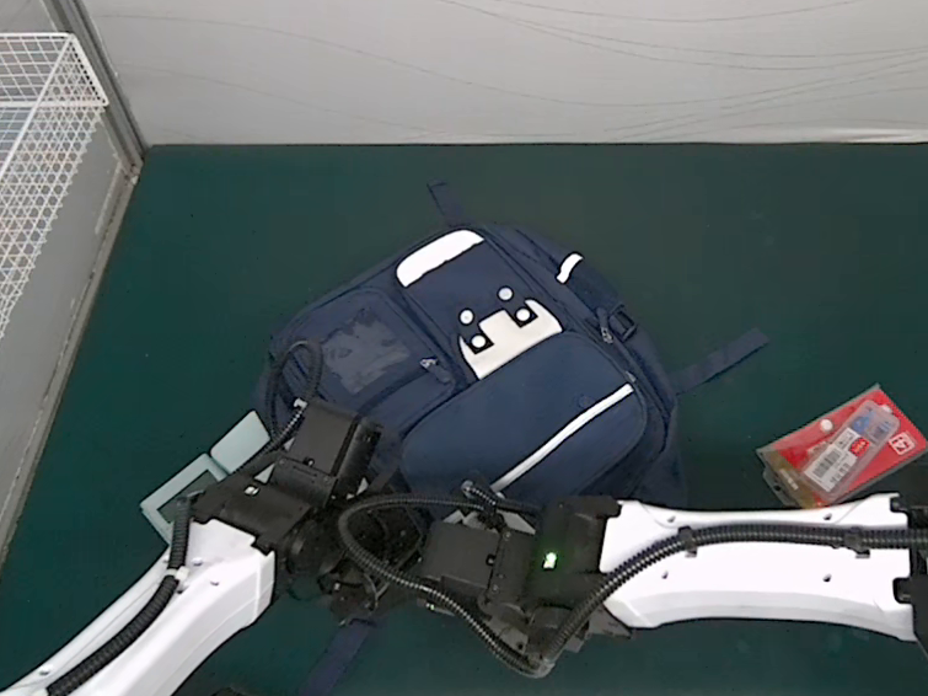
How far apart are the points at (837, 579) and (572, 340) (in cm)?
51.4
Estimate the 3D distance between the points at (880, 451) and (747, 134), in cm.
46.5
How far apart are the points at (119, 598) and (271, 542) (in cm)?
9.3
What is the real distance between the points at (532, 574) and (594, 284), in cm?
50.4
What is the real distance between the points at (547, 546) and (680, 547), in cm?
9.8
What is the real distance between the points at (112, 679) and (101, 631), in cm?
3.0
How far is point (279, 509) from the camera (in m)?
0.60
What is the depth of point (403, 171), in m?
1.23
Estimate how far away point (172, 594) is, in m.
0.52
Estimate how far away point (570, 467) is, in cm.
86.5
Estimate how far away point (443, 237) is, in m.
1.05
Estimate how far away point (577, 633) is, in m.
0.53
